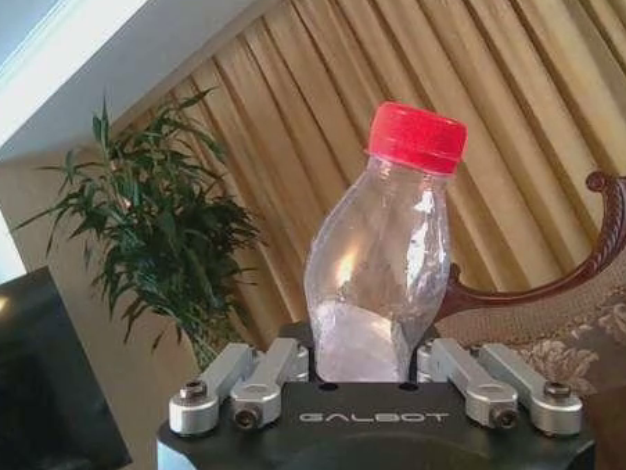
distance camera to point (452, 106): 229.4 centimeters
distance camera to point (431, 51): 230.5 centimeters
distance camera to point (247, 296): 297.9 centimeters
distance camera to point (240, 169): 289.7 centimeters
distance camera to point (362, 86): 249.5 centimeters
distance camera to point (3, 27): 216.0 centimeters
